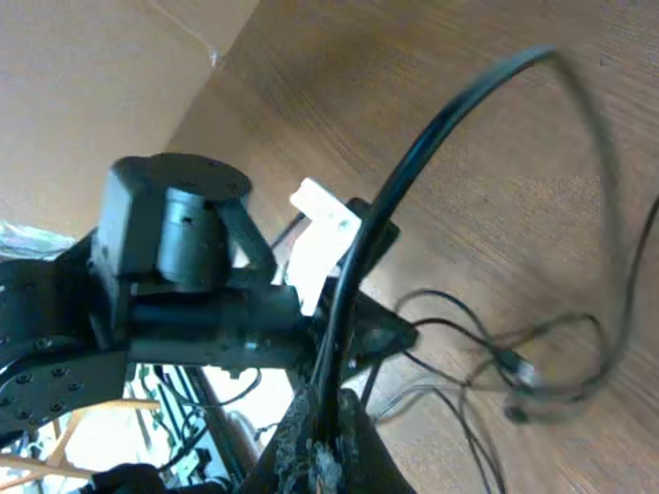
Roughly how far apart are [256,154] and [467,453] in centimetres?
44.6

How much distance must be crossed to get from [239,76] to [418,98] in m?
0.337

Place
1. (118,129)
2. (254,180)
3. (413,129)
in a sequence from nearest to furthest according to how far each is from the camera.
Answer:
(413,129)
(254,180)
(118,129)

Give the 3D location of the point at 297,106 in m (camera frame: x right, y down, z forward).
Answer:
(-0.042, -0.186, 0.590)

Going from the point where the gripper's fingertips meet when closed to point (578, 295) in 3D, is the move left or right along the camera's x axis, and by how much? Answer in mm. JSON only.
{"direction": "right", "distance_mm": 188}

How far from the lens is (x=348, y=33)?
56.7cm

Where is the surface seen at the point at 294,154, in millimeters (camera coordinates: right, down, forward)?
(-44, -118, 567)

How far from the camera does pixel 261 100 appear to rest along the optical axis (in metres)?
0.640

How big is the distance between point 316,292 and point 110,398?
127 millimetres

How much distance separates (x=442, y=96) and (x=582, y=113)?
0.136m

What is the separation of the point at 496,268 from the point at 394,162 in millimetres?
159

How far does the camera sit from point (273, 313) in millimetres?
276

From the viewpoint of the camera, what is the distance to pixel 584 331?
326mm

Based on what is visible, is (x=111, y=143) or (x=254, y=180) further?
(x=111, y=143)

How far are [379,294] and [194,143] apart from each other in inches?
17.40

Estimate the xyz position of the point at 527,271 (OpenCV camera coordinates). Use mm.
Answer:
(162, 20, 361)

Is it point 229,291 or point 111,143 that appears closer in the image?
point 229,291

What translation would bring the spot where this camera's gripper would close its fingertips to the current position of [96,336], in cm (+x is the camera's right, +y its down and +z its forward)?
(-11.9, 1.1, 13.1)

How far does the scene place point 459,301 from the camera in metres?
0.389

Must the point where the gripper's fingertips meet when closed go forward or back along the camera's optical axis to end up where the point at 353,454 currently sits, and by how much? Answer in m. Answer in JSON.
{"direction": "back", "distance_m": 0.031}

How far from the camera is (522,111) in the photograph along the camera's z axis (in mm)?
399

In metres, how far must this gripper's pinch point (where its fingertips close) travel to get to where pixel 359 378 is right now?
0.347

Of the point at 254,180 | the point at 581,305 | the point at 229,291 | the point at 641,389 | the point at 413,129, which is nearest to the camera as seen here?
the point at 229,291

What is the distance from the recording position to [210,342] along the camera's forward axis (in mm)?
258

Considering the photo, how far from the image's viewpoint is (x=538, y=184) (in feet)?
1.225

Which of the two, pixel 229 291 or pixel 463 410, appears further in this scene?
pixel 463 410

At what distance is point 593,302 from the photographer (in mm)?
326
